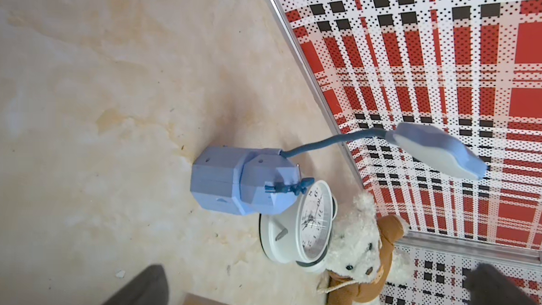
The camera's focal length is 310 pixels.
* **fingers to the alarm clock at column 295, row 232 forward along the tool axis:** 20 cm
* **the teddy bear at column 366, row 261 along-axis offset from the fingertips:** 28 cm
* **left or right from the jaws to the alarm clock at column 295, row 232:** left
